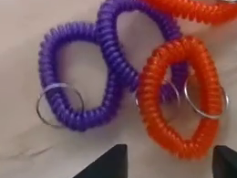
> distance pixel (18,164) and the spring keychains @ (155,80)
3.7 inches
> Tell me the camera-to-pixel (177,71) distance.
5.8 inches
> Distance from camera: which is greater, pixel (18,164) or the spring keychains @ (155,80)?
Pixel (18,164)
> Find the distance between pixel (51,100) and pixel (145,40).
2.4 inches
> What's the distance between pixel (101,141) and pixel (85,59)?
1.8 inches
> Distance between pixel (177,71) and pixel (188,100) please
0.6 inches
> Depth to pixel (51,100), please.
6.4 inches
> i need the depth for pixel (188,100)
5.8 inches
